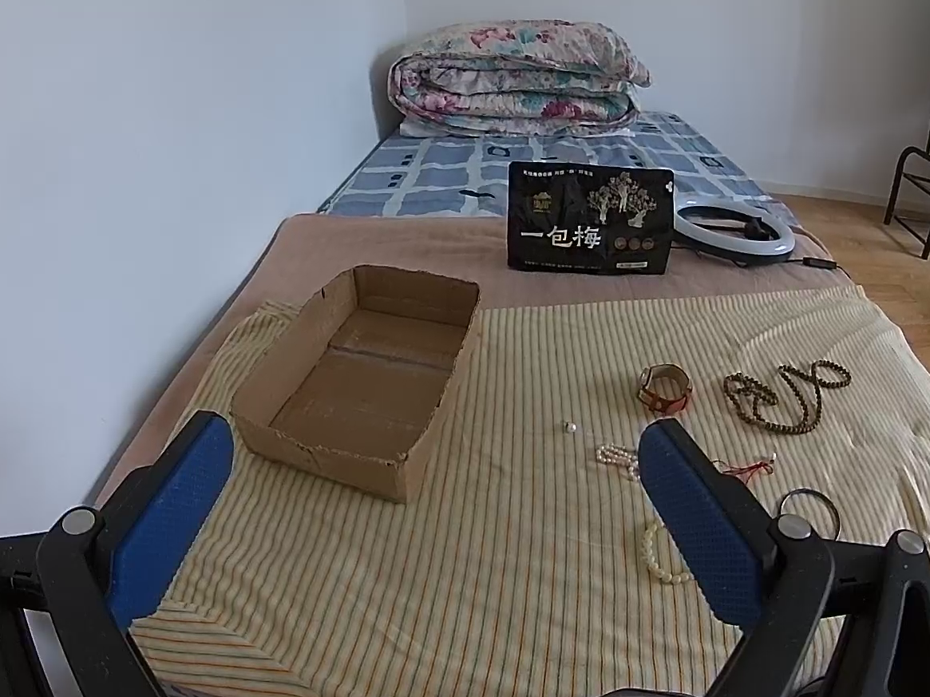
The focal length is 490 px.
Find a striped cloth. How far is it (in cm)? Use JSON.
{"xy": [506, 599], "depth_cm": 30.0}
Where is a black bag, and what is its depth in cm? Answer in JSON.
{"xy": [572, 216], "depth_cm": 65.4}
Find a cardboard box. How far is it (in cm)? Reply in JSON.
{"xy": [346, 394], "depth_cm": 48.6}
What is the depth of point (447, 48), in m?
1.244
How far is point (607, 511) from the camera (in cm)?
35.3
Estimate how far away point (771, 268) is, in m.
0.645
